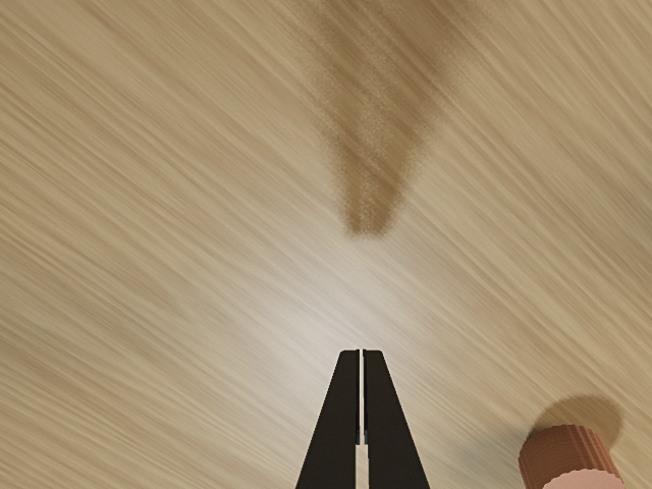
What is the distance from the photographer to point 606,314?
0.536 ft

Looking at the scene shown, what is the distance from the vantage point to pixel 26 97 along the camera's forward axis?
0.143 metres

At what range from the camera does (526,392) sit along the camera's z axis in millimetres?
177

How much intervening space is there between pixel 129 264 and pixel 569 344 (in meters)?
0.129

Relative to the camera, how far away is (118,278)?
0.539 feet

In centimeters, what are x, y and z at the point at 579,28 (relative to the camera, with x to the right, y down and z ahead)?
(5.8, -5.0, 12.9)

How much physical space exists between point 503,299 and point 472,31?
0.243ft

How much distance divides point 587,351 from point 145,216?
0.436ft

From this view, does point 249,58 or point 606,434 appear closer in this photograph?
point 249,58

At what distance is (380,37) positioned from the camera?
132 millimetres

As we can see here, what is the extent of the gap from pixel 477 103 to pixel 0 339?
15.0 centimetres

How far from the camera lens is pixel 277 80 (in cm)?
13.8

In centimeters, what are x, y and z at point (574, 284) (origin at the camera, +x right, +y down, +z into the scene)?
(7.0, 1.1, 15.9)

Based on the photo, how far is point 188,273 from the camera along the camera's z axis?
0.163 meters

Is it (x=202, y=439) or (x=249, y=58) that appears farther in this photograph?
(x=202, y=439)

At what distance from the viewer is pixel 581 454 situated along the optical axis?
0.171 meters
